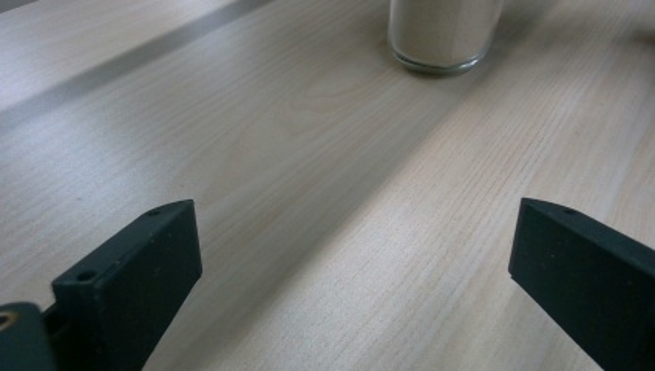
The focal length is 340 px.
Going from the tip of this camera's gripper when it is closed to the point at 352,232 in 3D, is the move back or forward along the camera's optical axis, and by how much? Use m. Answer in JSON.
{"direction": "forward", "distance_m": 0.057}

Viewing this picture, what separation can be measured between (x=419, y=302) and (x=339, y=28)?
252mm

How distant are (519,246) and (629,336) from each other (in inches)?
1.17

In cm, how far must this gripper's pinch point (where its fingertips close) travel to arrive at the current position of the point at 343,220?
6.5

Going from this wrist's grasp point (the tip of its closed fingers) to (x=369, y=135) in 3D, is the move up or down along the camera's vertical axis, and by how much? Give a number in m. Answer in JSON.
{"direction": "up", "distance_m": 0.040}

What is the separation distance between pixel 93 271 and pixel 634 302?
0.324 feet

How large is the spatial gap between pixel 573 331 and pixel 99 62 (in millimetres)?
348

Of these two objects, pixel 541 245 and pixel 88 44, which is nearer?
pixel 541 245

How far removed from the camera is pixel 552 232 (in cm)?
7.8

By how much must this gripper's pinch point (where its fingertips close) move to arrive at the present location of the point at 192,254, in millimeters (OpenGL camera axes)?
(-47, -12, 22)

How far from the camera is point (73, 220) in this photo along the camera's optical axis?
0.174 metres

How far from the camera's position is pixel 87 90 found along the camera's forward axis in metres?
0.253

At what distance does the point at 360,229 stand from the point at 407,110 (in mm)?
108

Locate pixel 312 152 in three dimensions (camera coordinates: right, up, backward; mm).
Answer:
(-8, 20, -205)

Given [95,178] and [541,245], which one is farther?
[95,178]

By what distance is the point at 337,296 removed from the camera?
0.492 feet

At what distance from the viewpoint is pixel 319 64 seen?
267mm

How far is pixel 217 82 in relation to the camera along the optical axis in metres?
0.252

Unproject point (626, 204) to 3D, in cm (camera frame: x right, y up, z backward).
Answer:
(15.3, -1.0, -16.9)

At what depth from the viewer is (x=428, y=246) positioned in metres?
0.163

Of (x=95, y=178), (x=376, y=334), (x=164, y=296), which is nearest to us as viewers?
(x=164, y=296)

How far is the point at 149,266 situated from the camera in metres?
0.071

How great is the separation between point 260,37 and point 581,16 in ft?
0.966

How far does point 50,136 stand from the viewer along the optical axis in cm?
22.0

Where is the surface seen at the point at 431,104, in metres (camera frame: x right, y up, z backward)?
(0.076, 0.058, -0.240)

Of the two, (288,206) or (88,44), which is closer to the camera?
(288,206)

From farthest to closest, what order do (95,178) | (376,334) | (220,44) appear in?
(220,44) > (95,178) > (376,334)
